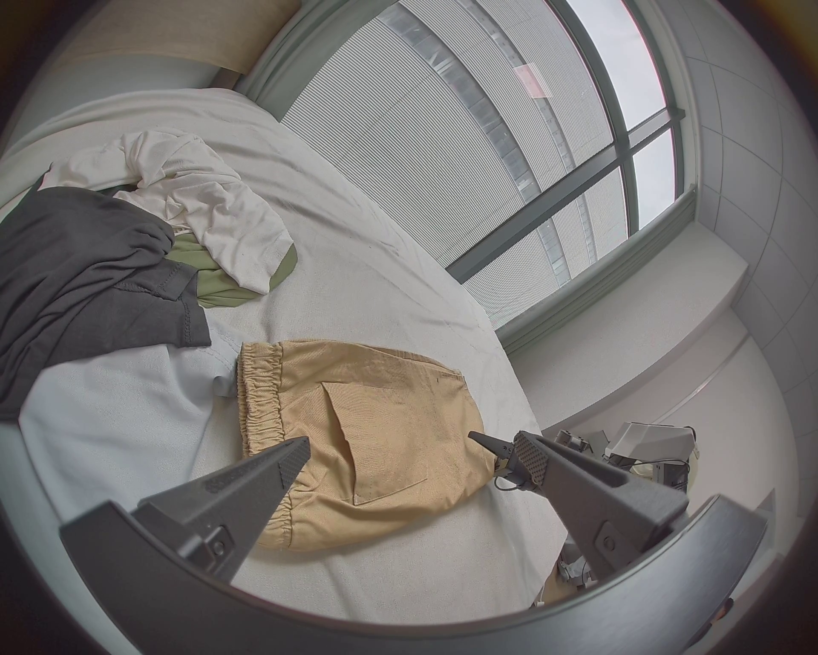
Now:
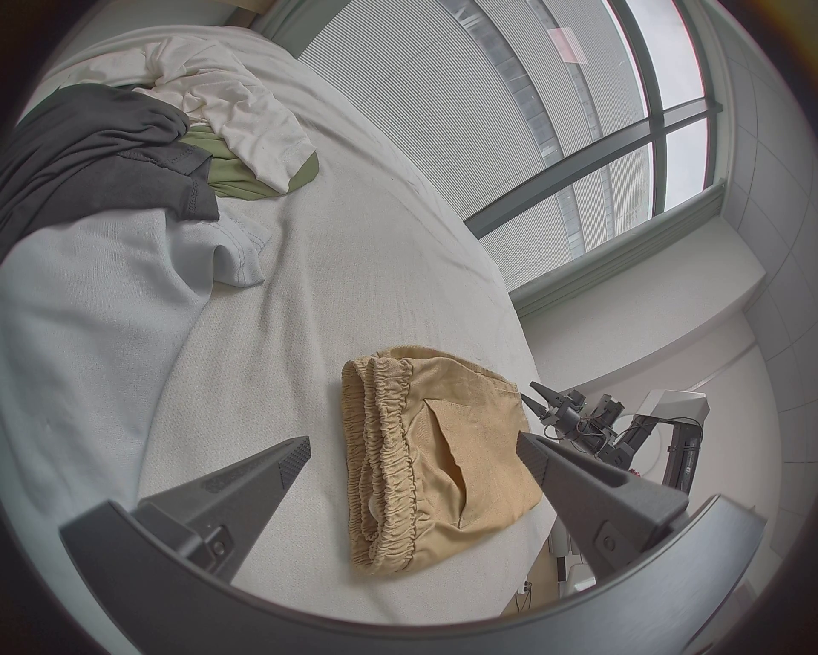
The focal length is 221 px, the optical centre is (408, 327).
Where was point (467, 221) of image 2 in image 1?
[450, 267]
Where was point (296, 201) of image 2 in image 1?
[277, 299]
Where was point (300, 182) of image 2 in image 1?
[280, 277]
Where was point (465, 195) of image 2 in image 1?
[449, 237]
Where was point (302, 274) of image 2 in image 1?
hidden
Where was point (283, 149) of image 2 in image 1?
[262, 250]
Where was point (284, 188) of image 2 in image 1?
[265, 289]
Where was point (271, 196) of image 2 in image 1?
[254, 298]
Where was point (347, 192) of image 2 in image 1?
[324, 277]
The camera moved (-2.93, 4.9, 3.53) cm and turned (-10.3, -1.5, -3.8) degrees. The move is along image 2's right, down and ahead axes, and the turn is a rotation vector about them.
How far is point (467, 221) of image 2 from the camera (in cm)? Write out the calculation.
Same point in image 1: (450, 267)
Lens distortion: too large to triangulate
Depth by eye ~ 135.8 cm
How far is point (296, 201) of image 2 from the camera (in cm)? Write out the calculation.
Same point in image 1: (277, 299)
Lens distortion: too large to triangulate
Depth by eye ~ 20.6 cm
